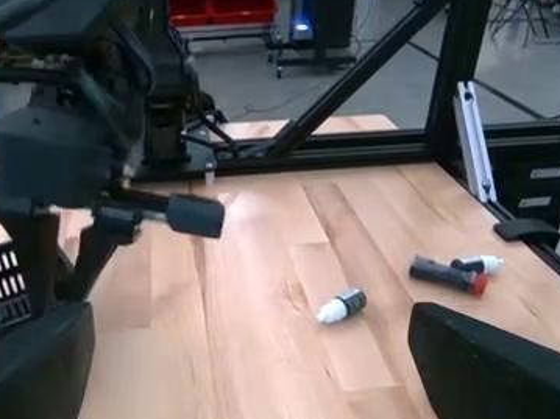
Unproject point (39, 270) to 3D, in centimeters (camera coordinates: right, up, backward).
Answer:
(-14.0, -3.5, -27.7)

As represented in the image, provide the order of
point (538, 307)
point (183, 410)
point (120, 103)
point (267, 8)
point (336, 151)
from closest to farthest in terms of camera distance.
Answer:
point (120, 103) → point (183, 410) → point (538, 307) → point (336, 151) → point (267, 8)

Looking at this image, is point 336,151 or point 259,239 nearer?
point 259,239

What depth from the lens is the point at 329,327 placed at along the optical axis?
42.4cm

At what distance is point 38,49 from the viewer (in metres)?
0.224

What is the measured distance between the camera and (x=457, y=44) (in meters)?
0.636

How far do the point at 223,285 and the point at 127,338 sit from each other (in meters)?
0.105

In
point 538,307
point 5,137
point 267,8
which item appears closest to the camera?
point 5,137

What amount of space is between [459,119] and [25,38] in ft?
1.817

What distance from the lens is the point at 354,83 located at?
2.093ft

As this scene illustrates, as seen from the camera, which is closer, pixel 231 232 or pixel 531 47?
pixel 231 232

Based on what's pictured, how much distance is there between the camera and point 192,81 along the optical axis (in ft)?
1.969

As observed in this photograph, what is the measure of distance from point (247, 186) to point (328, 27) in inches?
135.07

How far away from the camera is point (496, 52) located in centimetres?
426.5

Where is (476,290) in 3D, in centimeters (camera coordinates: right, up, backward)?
(17.0, -7.2, -46.5)

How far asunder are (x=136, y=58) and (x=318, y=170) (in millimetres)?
413

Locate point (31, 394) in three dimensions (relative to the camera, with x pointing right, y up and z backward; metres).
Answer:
(-0.038, -0.029, -0.072)

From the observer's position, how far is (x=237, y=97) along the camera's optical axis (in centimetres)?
351.4

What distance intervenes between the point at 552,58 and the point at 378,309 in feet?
14.268

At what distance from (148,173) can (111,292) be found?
209 mm

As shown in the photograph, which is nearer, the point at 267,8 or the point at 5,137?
the point at 5,137

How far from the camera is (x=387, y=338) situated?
16.36 inches

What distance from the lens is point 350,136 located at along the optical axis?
0.736 metres
